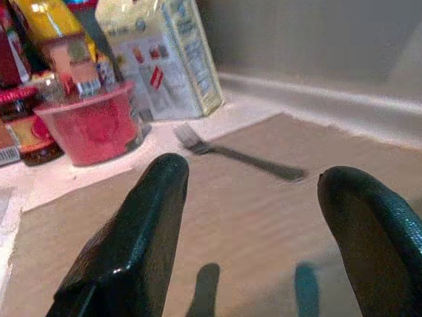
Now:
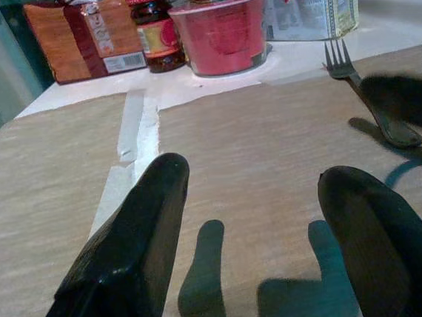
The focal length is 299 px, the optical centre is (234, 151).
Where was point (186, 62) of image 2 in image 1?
[63, 152]
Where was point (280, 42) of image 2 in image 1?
[159, 122]
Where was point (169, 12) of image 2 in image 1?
[36, 110]
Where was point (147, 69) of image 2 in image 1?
[21, 163]
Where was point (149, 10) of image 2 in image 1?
[17, 107]
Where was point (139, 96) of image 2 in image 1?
[4, 197]
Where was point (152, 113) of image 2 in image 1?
[14, 217]
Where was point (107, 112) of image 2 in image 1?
out of view
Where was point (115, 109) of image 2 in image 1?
out of view
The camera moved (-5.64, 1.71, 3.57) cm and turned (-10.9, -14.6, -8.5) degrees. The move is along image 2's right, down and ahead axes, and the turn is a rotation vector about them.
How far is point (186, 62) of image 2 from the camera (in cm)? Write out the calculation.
Match in image 1: (63, 152)
Lens distortion: small
Corrected for the turn = (63, 152) rotated by (10.9, 14.6, 8.5) degrees = (156, 79)
Shift in x = 156 - 186 = -30 px
Pixels from centre = 156 - 234 = -78 px
Depth = (focal length · move right - pixels from centre · move ahead) / shift = (299 · (-5.64) - (-78) · 3.57) / (-30) = (-1686.36 - (-278.46)) / (-30) = -1407.9 / (-30) = 46.9 cm
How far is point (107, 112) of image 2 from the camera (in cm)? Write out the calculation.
Match in image 1: out of view, so can't triangulate
Estimated depth ≈ 34.5 cm
